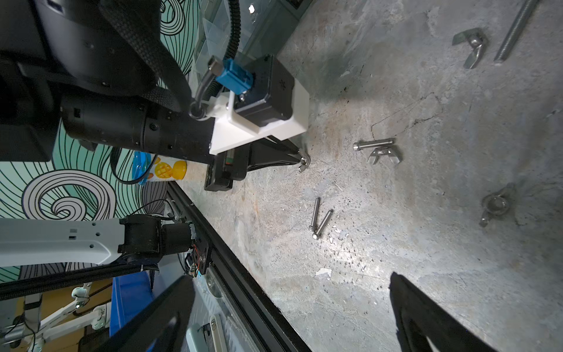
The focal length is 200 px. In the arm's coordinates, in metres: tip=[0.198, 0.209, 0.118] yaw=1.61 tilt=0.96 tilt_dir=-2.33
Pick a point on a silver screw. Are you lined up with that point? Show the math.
Silver screw: at (317, 201)
Where the gripper would land if it went straight down: (379, 252)
Offset right in the image ~ -0.064 m
Offset up in the image ~ 0.044 m
Image right, in the arm's axes = (cos(yaw), sin(yaw)) = (cos(1.61), sin(1.61)) = (-0.039, 0.999)
Image up, in the arm's axes = (-sin(yaw), cos(yaw)) = (-0.999, -0.039)
Move = offset right * image right + offset up * image up = -0.064 * (-0.039, 0.999) + 0.044 * (-0.999, -0.039) = (-0.041, -0.066) m
New position = tip + move = (0.198, 0.209) + (-0.041, -0.066) = (0.157, 0.143) m
Distance to move = sqrt((-0.041)**2 + (-0.066)**2) = 0.078 m
Lined up (within 0.02 m)? 0.078 >= 0.02, so no
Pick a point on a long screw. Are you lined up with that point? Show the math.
Long screw: at (519, 23)
Where the gripper would land if it went straight down: (379, 252)
Offset right in the image ~ 0.099 m
Offset up in the image ~ 0.146 m
Image right, in the arm's axes = (cos(yaw), sin(yaw)) = (cos(1.61), sin(1.61)) = (-0.039, 0.999)
Image up, in the arm's axes = (-sin(yaw), cos(yaw)) = (-0.999, -0.039)
Move = offset right * image right + offset up * image up = 0.099 * (-0.039, 0.999) + 0.146 * (-0.999, -0.039) = (-0.150, 0.093) m
New position = tip + move = (0.198, 0.209) + (-0.150, 0.093) = (0.048, 0.302) m
Distance to move = sqrt((-0.150)**2 + 0.093**2) = 0.176 m
Lined up (within 0.02 m)? 0.176 >= 0.02, so no
